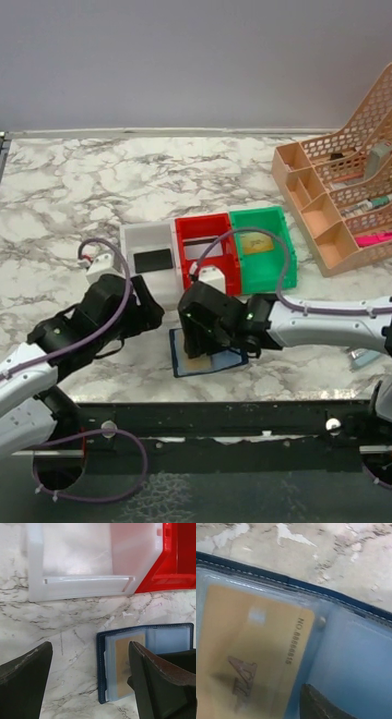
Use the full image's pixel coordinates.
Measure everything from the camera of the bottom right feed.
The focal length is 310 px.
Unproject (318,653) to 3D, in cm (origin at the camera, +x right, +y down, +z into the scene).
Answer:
(1.1, 1.6, 15.2)

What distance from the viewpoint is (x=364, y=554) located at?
151 mm

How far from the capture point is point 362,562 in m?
0.152

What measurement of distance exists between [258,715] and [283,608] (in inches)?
2.38

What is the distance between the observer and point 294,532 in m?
0.153

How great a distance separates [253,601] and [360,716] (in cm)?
7.2

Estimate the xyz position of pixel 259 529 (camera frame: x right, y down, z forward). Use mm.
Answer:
(-17, -44, 155)

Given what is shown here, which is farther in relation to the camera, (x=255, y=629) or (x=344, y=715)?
(x=255, y=629)

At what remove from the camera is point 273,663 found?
0.153 meters

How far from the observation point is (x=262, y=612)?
0.483 ft

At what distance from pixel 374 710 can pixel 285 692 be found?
1.71 inches

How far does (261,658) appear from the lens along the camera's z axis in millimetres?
153

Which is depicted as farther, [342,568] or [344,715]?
[342,568]

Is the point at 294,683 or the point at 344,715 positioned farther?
the point at 294,683

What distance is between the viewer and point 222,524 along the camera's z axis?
15.6 centimetres

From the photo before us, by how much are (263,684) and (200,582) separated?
0.197 ft

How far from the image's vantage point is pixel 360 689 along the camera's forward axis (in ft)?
0.467
